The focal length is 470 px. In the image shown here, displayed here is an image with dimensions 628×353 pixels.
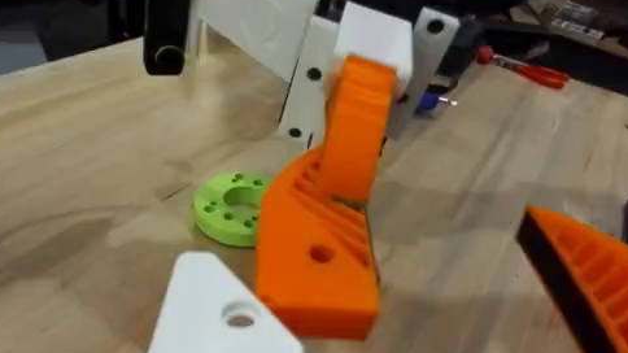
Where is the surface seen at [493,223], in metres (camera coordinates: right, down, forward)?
(0.183, 0.049, 0.488)

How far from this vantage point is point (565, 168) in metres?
0.611

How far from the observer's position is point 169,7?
0.940 feet

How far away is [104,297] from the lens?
334 mm

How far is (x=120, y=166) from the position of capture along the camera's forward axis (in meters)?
0.465

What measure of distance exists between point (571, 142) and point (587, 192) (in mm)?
133

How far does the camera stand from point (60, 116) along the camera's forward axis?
524 millimetres

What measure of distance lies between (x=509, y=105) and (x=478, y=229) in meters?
0.347

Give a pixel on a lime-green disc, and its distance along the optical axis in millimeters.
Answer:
[232, 206], 435 millimeters

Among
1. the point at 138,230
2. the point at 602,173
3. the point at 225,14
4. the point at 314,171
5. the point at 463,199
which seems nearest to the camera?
the point at 314,171

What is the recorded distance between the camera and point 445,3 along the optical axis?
8.99 inches

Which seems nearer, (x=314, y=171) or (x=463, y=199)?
(x=314, y=171)

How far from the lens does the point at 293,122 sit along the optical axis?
268mm

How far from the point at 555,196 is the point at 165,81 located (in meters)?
0.506

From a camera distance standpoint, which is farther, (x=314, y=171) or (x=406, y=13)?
(x=406, y=13)

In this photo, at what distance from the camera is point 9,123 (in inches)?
19.52

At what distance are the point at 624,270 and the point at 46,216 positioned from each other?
40.7 cm

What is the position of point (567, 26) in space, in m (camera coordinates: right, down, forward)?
(0.635, -0.374, 1.226)
